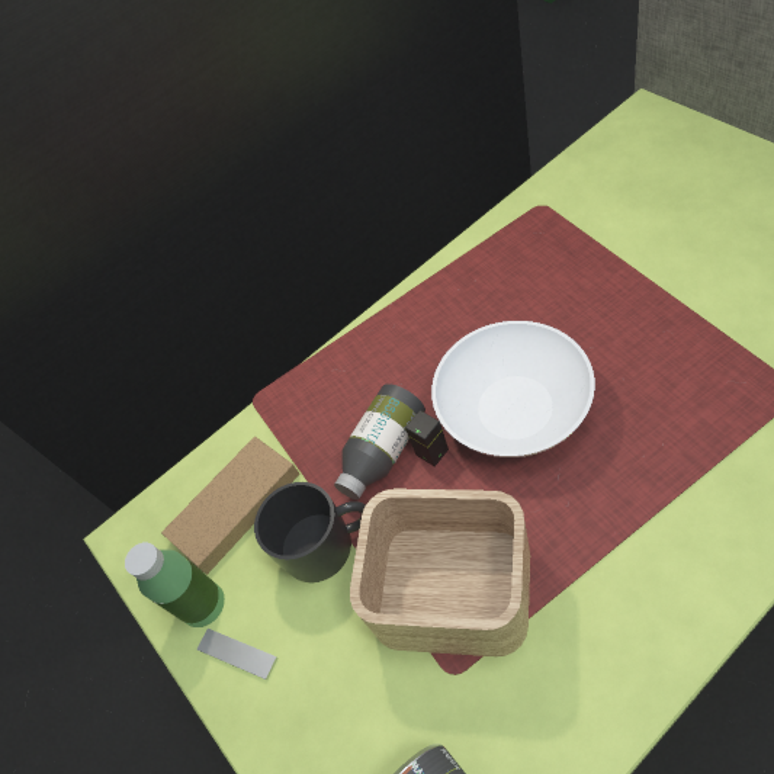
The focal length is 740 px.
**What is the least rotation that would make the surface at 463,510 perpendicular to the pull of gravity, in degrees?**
90

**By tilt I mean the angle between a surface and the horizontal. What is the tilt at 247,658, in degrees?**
0

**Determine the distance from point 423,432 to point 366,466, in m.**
0.069

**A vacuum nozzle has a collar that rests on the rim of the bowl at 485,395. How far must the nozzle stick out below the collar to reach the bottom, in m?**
0.044

